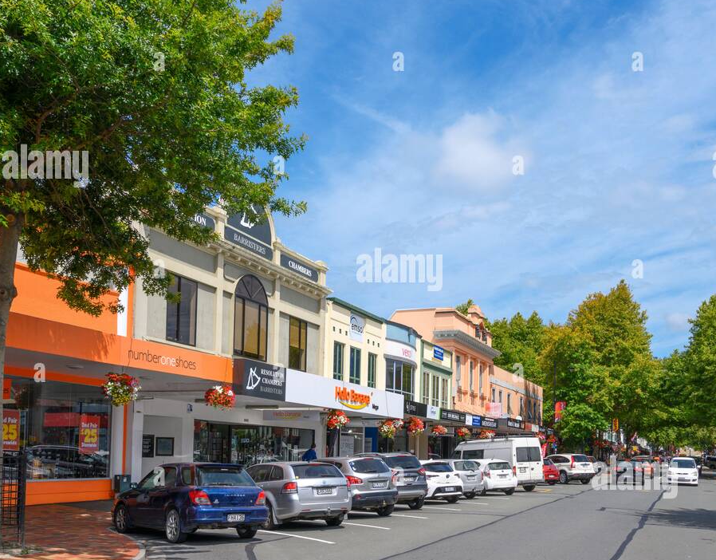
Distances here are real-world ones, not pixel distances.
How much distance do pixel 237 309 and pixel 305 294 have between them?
515 cm

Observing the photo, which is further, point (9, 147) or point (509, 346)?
point (509, 346)

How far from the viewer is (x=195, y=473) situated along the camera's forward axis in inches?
592

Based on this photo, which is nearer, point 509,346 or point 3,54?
point 3,54

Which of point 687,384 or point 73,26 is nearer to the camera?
point 73,26

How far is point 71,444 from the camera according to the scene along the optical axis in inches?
843

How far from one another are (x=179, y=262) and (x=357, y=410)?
8.76 metres

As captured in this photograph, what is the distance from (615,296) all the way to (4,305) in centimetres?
6967

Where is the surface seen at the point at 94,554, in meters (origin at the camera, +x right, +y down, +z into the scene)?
(-3.96, 4.14, 12.55)

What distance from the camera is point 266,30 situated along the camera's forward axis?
576 inches

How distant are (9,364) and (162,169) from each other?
8.59 metres

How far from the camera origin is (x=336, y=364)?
35.3 metres

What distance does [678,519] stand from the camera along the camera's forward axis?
70.0 ft

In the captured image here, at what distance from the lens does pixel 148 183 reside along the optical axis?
42.0 ft

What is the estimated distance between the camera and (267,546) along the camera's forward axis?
48.0 ft

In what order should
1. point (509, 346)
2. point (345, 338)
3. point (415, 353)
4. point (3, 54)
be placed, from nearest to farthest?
point (3, 54)
point (345, 338)
point (415, 353)
point (509, 346)

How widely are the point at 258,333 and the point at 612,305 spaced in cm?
5211

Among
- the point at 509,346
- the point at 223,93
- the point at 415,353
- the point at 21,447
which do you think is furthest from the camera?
the point at 509,346

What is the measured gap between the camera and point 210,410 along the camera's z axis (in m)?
27.0

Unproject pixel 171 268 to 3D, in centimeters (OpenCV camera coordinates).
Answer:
(-551, -33, 2493)

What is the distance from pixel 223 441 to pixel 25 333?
1255 centimetres

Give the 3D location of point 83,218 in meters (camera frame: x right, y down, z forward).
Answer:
(-4.57, -1.01, 14.10)

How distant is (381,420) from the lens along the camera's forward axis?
3541 cm
